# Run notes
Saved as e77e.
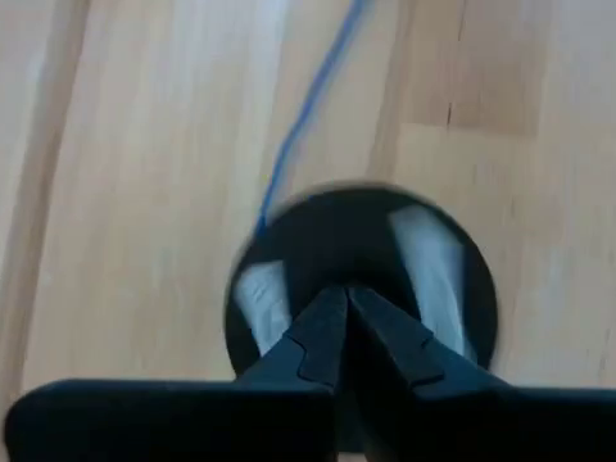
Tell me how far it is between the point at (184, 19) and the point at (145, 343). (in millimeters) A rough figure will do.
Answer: 116
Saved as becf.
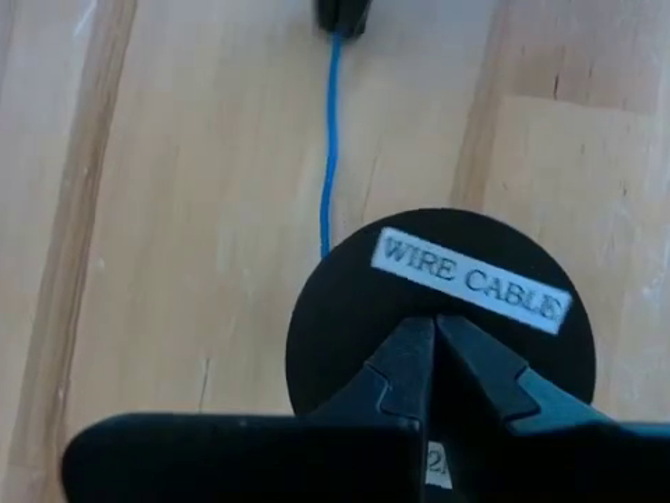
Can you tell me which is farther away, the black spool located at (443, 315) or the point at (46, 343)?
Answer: point at (46, 343)
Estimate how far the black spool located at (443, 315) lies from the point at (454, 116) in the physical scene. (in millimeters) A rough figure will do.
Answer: 65
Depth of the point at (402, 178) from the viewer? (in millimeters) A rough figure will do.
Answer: 133
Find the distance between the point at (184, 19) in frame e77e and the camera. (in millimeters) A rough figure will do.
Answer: 150
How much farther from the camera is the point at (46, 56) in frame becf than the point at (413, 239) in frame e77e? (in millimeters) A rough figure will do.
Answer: 32
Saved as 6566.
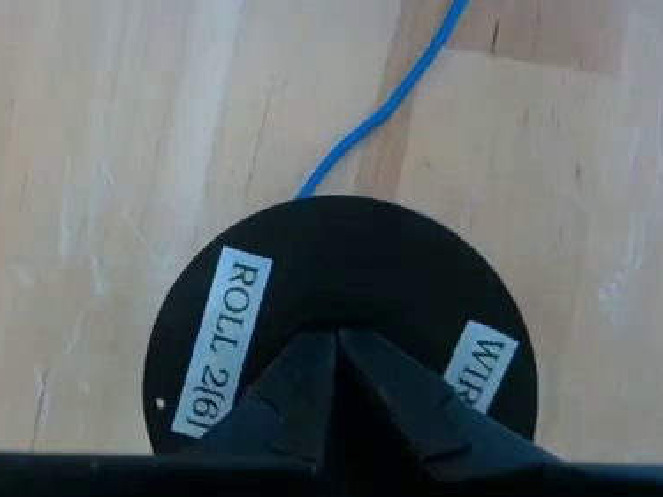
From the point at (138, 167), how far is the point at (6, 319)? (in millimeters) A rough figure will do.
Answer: 48
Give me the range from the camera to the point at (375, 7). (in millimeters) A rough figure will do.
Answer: 138
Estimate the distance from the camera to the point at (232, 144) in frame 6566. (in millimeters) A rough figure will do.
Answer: 133
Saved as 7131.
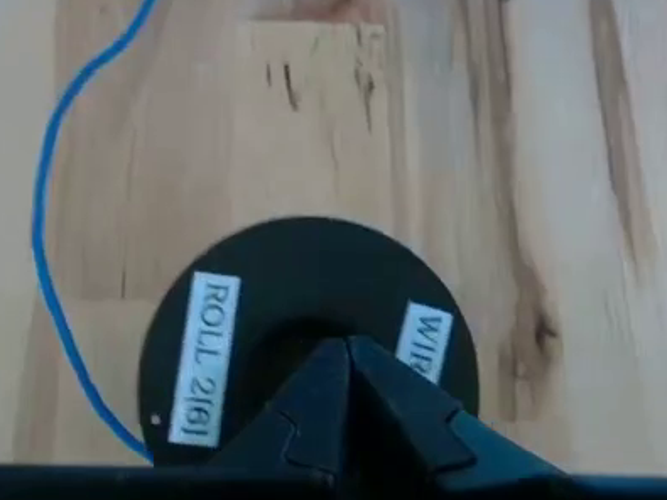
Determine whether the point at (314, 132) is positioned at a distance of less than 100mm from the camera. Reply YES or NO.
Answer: NO
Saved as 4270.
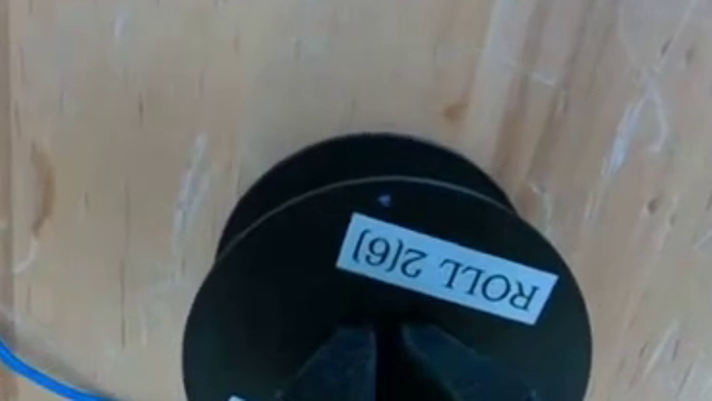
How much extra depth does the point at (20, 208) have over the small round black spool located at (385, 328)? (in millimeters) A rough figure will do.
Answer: 24
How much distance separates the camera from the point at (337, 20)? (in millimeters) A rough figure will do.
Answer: 117
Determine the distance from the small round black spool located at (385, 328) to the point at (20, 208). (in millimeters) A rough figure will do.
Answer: 79
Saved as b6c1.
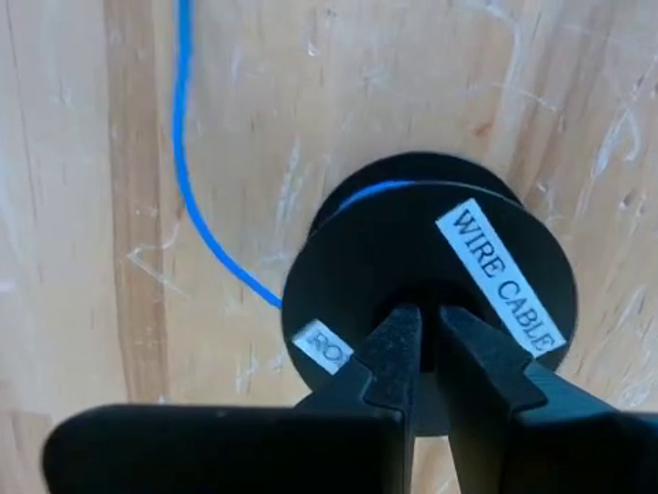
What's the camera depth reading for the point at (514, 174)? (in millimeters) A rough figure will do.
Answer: 115
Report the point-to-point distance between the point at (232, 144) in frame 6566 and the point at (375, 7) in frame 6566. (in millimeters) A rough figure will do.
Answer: 47
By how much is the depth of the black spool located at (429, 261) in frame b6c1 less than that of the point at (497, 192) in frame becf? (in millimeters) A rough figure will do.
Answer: 25
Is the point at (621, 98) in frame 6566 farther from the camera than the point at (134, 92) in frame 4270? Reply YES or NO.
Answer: YES
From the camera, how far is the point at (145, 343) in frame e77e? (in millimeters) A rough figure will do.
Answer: 137
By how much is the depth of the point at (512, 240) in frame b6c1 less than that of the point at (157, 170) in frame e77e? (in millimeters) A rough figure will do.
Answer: 44
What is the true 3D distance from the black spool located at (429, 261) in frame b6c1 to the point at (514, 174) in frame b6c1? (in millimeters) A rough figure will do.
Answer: 37
